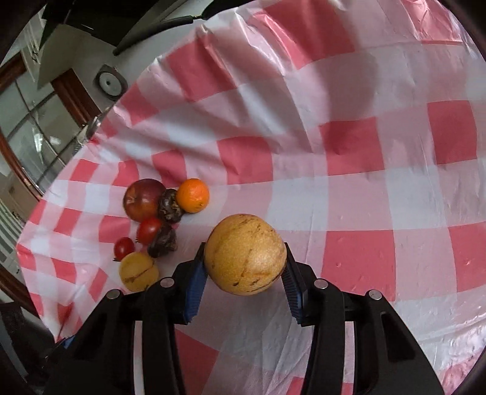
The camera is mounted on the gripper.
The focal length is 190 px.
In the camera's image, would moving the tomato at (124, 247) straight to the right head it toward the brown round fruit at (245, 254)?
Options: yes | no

yes

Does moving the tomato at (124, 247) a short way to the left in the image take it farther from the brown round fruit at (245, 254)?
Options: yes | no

yes

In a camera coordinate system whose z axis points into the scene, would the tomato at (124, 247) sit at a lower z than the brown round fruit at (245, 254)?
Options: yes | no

no

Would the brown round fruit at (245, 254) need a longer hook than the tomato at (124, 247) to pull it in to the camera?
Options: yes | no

no

